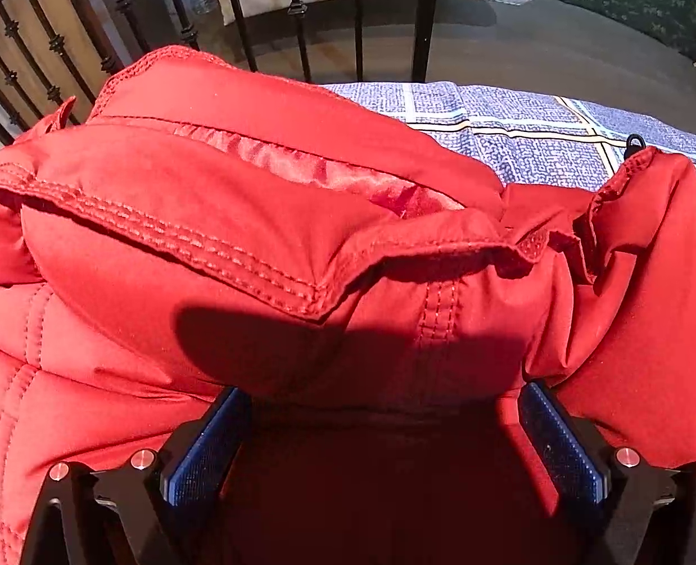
Q: I'm wondering how far point (545, 22) is from point (602, 37). Use cm.
A: 32.0
Q: What's the depth to point (446, 69) (cm)?
A: 87.7
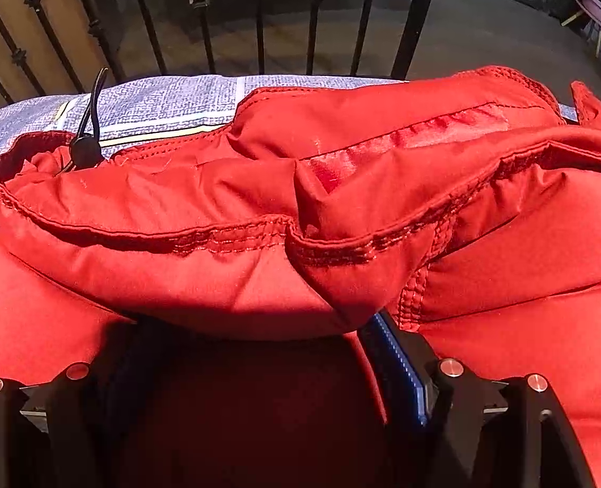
Q: I'm wondering how far point (434, 403) is from point (39, 39). Use cm.
A: 84.4
Q: What's the depth to point (216, 231) (cm)?
A: 9.3
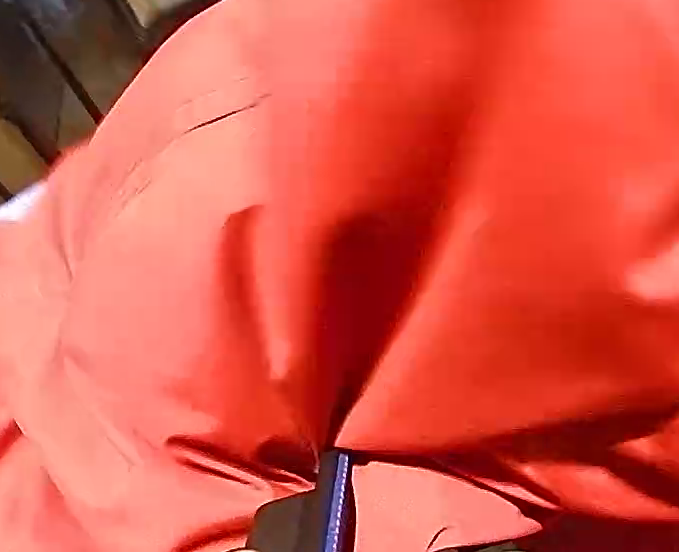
Q: I'm wondering how far point (442, 532) is from point (321, 315). Use cm.
A: 4.2
Q: What's the depth to point (307, 220) (cm)?
A: 10.0
